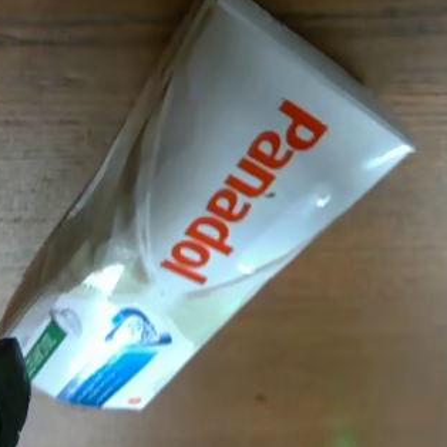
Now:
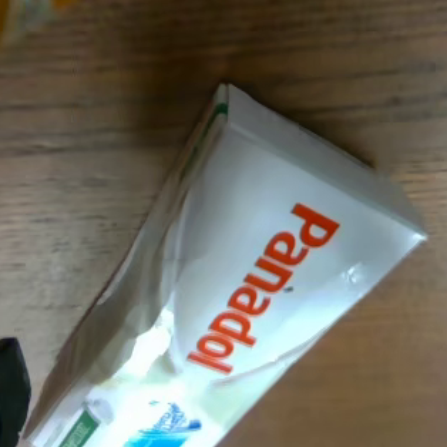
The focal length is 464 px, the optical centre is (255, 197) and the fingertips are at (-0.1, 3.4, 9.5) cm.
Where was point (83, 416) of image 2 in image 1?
[50, 326]
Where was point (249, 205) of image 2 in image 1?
[236, 99]
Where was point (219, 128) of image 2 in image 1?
[208, 9]
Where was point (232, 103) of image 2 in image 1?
out of view
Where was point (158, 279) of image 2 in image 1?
[134, 179]
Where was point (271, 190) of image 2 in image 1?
[259, 83]
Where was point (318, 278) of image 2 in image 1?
[301, 186]
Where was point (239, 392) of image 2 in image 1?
[213, 305]
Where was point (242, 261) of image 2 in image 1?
[224, 160]
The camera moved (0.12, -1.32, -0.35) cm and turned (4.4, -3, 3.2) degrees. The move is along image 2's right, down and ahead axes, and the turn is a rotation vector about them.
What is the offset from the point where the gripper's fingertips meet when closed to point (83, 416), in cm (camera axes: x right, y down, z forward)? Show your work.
In image 1: (50, 326)
Lens distortion: small
Without the rotation = (50, 326) rotated by (-4.4, 3, -3.2) degrees = (82, 373)
Shift in y = 373 − 416 = -43 px
Pixels from centre = 373 − 197 = 176 px
Depth = (focal length × move down − pixels from centre × move ahead) / shift = (464 × (-1.32) − 176 × (-0.35)) / (-43) = (-612.48 − (-61.6)) / (-43) = -550.88 / (-43) = 12.8 cm
Right of the camera = (x − centre x) × depth / focal length = (83 − 255) × 12.8 / 464 = -4.7 cm
Down from the camera = (y − centre y) × depth / focal length = (416 − 197) × 12.8 / 464 = 6.0 cm
Offset = (right, down, depth) − fingertips = (-4.7, 6.0, 12.8) − (-0.1, 3.4, 9.5) = (-4.6, 2.6, 3.3) cm
Between the fingers? no
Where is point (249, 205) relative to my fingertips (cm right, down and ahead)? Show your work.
In image 1: (236, 99)
Lens distortion: small
Without the rotation = (236, 99) rotated by (-4.4, 3, -3.2) degrees = (256, 136)
Shift in y = 136 − 205 = -69 px
Pixels from centre = 136 − 197 = -61 px
Depth = (focal length × move down − pixels from centre × move ahead) / shift = (464 × (-1.32) − (-61) × (-0.35)) / (-69) = (-612.48 − 21.35) / (-69) = -633.83 / (-69) = 9.2 cm
Right of the camera = (x − centre x) × depth / focal length = (249 − 255) × 9.2 / 464 = -0.1 cm
Down from the camera = (y − centre y) × depth / focal length = (205 − 197) × 9.2 / 464 = 0.2 cm
Offset = (right, down, depth) − fingertips = (-0.1, 0.2, 9.2) − (-0.1, 3.4, 9.5) = (0.0, -3.2, -0.3) cm
Between the fingers? no
